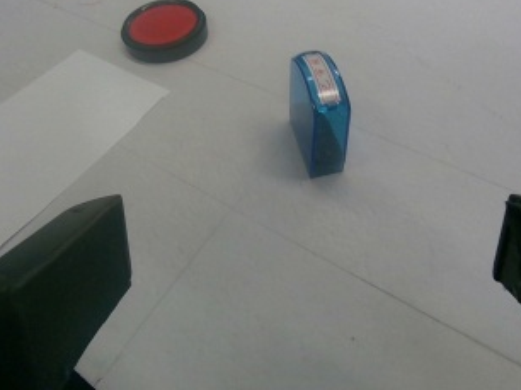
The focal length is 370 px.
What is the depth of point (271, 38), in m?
0.30
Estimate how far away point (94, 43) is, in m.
0.31
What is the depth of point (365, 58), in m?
0.28
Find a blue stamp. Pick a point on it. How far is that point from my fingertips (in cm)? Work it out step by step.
Where the fingertips would meet: at (306, 206), depth ~ 11.2 cm
Blue stamp: at (320, 113), depth ~ 18.1 cm
Forward = object depth - fingertip depth = 18.1 - 11.2 = 6.9 cm
Right of the fingertips ~ 1.3 cm
Down from the fingertips ~ -4.2 cm
Straight-line distance = sqrt(forward**2 + right**2 + down**2) = sqrt(6.9**2 + 1.3**2 + (-4.2)**2) = 8.2 cm
